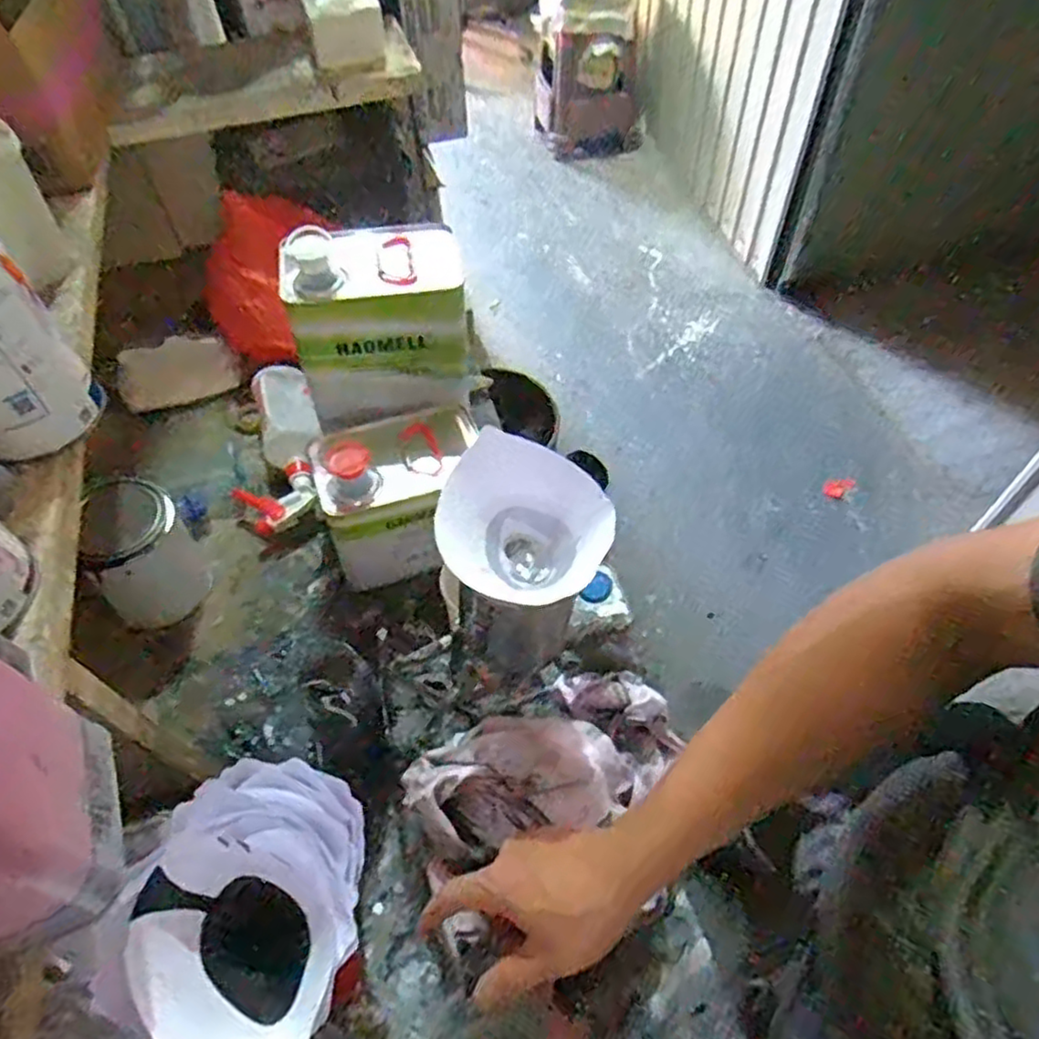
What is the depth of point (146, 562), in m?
0.683
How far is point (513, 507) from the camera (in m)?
0.440
